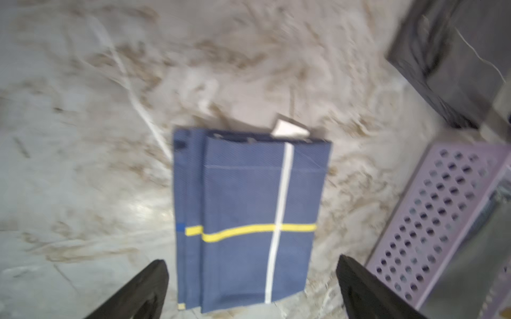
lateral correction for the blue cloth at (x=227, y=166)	0.026 m to the left
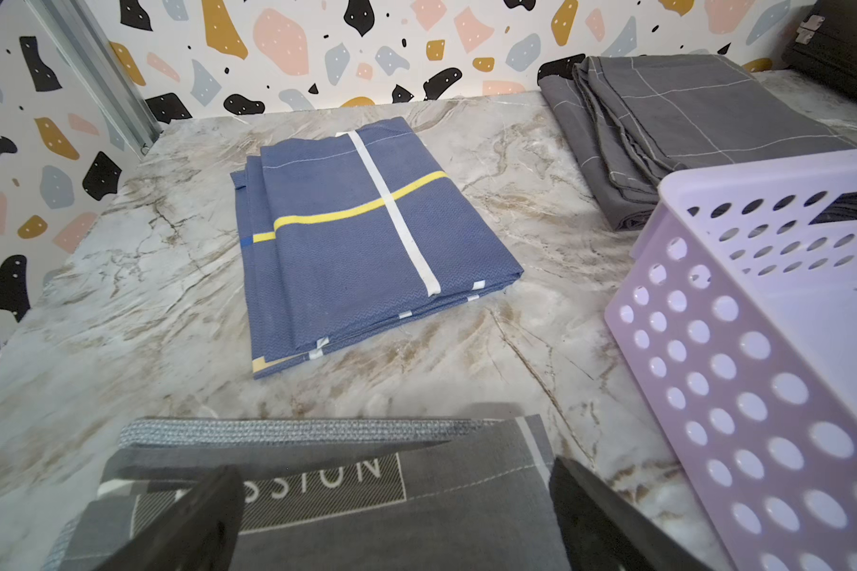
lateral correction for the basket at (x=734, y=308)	0.122 m to the right
